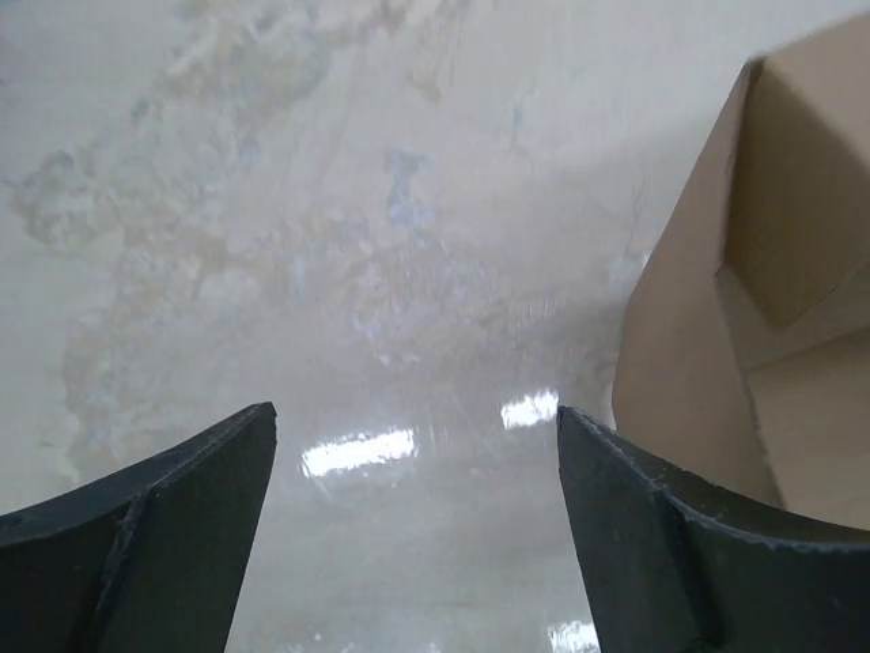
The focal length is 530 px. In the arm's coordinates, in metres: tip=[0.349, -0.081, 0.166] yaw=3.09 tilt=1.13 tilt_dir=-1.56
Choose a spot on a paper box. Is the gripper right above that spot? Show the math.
Paper box: pixel (741, 387)
Going straight down, the gripper lands at: (460, 452)
Error right in the picture ~ 0.084 m
Error up in the picture ~ 0.005 m
Picture right, in the arm's axes = (cos(yaw), sin(yaw)) = (cos(3.09), sin(3.09)) = (-0.999, 0.052)
Picture up, in the arm's axes = (-sin(yaw), cos(yaw)) = (-0.052, -0.999)
Move = error right * picture right + error up * picture up = 0.084 * (-0.999, 0.052) + 0.005 * (-0.052, -0.999) = (-0.084, -0.001) m
Goal = tip + move = (0.349, -0.081) + (-0.084, -0.001) = (0.265, -0.082) m
Length of the move = sqrt((-0.084)**2 + (-0.001)**2) = 0.084 m
Lined up (within 0.02 m)? 0.084 >= 0.02, so no
